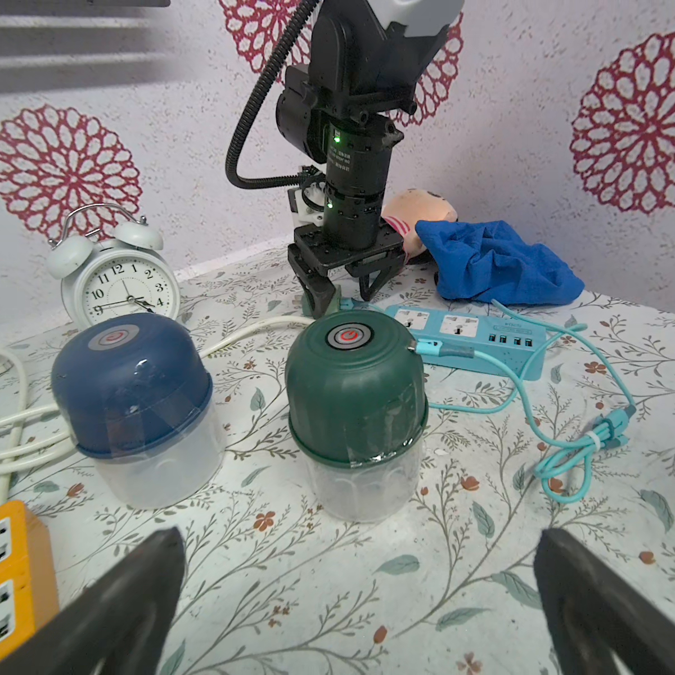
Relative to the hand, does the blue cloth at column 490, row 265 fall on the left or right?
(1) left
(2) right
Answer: (2) right
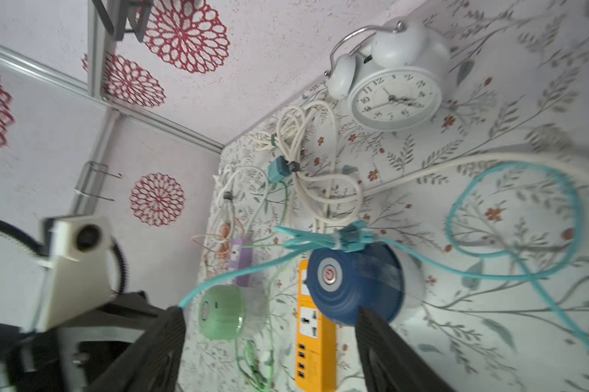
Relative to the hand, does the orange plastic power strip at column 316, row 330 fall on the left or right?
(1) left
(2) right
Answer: (2) right
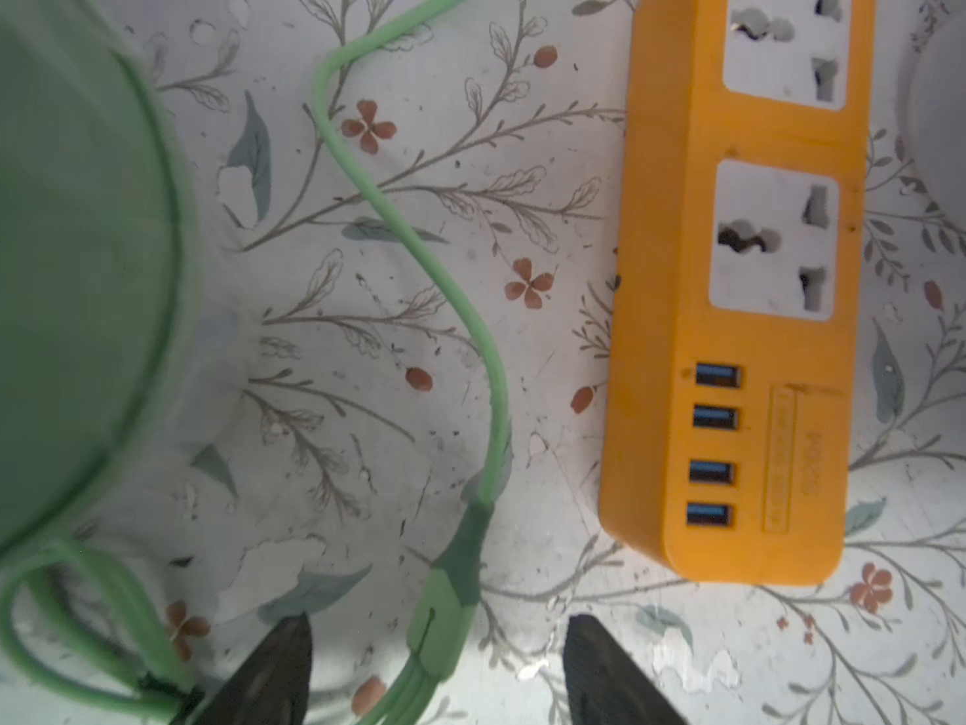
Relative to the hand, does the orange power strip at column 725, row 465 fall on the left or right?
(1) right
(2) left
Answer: (1) right
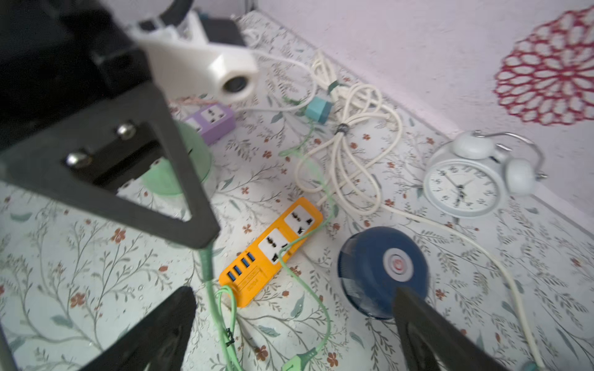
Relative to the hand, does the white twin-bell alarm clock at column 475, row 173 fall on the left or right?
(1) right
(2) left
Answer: (1) right
